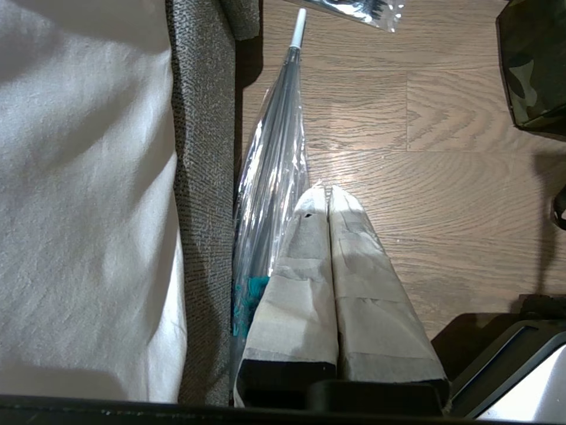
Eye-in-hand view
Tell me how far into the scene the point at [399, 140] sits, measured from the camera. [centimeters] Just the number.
60
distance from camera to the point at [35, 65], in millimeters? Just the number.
156
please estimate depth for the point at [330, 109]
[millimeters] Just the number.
611
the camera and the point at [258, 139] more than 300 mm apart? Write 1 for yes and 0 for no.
1
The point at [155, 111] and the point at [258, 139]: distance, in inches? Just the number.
14
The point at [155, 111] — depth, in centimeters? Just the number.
24
